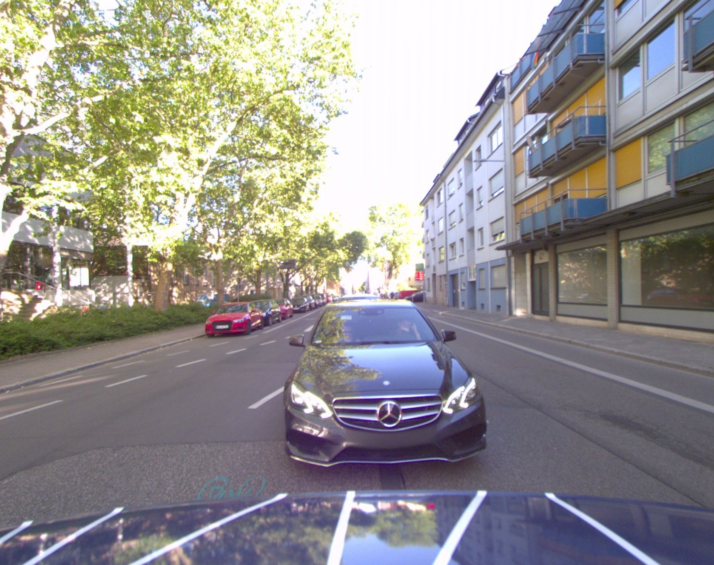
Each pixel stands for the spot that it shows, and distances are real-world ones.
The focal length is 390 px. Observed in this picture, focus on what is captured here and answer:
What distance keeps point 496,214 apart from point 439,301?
1870 cm

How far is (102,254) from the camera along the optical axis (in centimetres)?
4077

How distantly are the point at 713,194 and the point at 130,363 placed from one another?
15065 millimetres

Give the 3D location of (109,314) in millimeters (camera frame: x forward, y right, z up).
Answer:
(15682, -10147, -1310)

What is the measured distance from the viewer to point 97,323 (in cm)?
1419

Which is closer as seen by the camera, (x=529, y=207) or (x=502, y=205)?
(x=529, y=207)

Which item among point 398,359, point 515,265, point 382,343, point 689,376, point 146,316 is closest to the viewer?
point 398,359

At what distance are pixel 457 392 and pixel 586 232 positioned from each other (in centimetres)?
1368

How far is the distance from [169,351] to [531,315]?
16.2m

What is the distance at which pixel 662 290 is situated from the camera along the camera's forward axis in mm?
16911

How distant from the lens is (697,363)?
8.08m

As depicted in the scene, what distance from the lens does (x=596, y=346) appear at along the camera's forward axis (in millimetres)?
10768

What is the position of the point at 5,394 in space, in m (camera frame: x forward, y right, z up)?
(7.26, -6.75, -2.16)

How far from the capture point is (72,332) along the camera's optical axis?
12280 millimetres

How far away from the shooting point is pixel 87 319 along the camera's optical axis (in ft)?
47.2

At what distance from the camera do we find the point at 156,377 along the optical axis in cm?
845

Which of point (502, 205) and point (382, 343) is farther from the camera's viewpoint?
point (502, 205)

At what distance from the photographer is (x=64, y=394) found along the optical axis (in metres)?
7.33

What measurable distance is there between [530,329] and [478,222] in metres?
13.2

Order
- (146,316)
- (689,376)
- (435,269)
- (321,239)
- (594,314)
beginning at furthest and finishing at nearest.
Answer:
(435,269) → (321,239) → (146,316) → (594,314) → (689,376)

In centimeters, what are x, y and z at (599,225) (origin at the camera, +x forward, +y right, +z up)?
(1263, 779, 181)

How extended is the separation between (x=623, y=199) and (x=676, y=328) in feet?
14.9

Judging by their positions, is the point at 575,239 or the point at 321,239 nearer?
the point at 575,239
